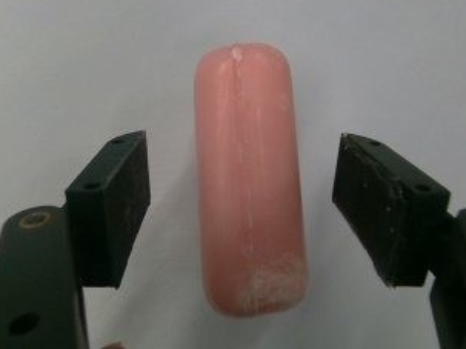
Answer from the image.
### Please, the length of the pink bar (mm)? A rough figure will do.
78mm

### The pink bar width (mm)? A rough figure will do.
28mm

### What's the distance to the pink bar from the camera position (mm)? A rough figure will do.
93mm

